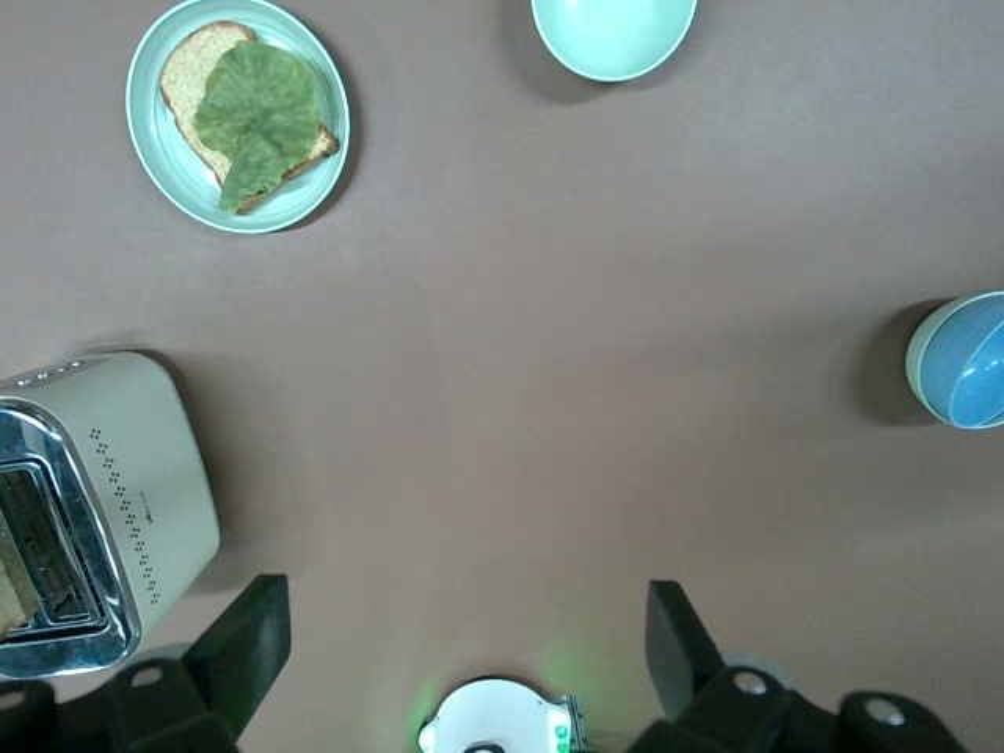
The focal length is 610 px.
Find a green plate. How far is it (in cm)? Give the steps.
Pixel: (179, 173)
Edge pixels: (127, 116), (349, 116)
Apparent size = 349 - 127 = 222 px
Actual size ≈ 19.9 cm
Depth = focal length * actual size / apparent size = 610 * 19.9 / 222 = 54.7 cm
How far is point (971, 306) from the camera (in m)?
0.55
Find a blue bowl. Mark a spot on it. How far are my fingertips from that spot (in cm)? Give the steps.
Where the fingertips would meet: pixel (468, 613), depth ≈ 16.4 cm
Blue bowl: pixel (957, 349), depth ≈ 53.5 cm
Ahead = object depth - fingertip depth = 53.5 - 16.4 = 37.1 cm
Right of the fingertips ≈ 41.1 cm
Down from the fingertips ≈ -9.3 cm
Total distance = sqrt(ahead^2 + right^2 + down^2) = sqrt(37.1^2 + 41.1^2 + (-9.3)^2) = 56.1 cm
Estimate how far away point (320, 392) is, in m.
0.64
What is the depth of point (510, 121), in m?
0.56
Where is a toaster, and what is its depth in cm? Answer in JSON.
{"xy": [110, 524], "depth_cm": 49.3}
